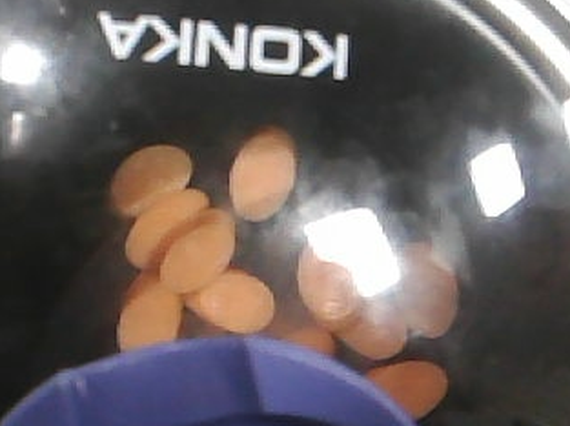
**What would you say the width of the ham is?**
Close to 1.4 cm.

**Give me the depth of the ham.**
It's about 24.3 cm away.

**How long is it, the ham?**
Around 2.5 cm long.

